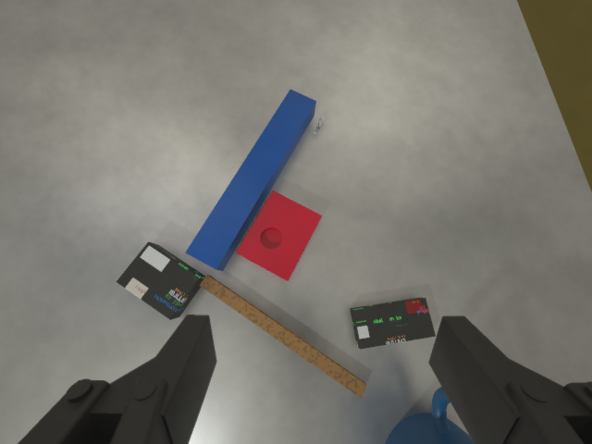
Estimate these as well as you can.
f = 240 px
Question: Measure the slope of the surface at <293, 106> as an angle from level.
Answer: 0°

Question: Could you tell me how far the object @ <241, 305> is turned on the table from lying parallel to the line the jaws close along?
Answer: 32°

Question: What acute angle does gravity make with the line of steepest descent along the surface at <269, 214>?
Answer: 90°

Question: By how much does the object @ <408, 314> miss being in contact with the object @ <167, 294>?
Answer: 5 in

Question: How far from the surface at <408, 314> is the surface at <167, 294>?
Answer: 8 in

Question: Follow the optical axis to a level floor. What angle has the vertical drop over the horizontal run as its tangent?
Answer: 75°

